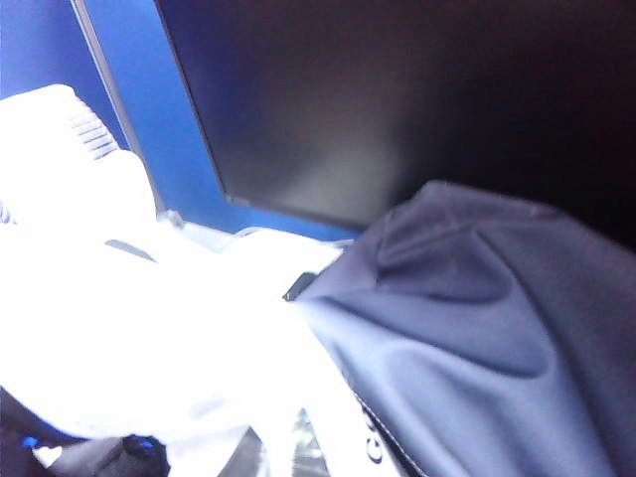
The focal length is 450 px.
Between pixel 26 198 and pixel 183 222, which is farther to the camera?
pixel 183 222

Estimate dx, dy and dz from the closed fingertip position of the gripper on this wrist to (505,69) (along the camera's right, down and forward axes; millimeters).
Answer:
(112, -133, 163)

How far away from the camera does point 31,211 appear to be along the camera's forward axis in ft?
1.584

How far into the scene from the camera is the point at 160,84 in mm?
681

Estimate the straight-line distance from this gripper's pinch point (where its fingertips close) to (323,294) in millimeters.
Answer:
215

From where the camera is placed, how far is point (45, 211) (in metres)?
0.492

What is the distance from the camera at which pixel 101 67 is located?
2.376 feet

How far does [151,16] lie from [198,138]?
172mm

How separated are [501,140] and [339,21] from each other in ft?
0.425

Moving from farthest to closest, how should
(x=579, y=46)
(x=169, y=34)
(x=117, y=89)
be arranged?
(x=117, y=89) > (x=169, y=34) > (x=579, y=46)

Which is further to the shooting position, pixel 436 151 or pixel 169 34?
pixel 169 34

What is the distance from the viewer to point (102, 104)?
2.469 ft

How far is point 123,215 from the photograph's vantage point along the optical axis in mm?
553

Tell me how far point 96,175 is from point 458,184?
1.364ft

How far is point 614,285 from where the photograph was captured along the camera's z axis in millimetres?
233

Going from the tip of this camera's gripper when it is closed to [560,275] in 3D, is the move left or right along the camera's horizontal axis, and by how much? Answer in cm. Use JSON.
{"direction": "right", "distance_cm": 13.7}

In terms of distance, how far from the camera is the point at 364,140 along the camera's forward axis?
34.3cm

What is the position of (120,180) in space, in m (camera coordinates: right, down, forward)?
(-0.242, -0.068, 0.542)

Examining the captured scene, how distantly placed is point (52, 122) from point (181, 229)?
358 millimetres

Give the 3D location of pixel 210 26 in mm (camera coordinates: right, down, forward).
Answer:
(-89, -166, 357)

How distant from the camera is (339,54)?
31.0cm

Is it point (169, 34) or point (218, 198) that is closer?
point (169, 34)

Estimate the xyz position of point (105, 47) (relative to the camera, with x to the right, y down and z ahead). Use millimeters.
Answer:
(-343, -299, 715)

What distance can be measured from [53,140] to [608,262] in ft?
1.781

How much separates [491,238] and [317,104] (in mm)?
165

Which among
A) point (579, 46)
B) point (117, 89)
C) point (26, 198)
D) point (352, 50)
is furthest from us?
point (117, 89)
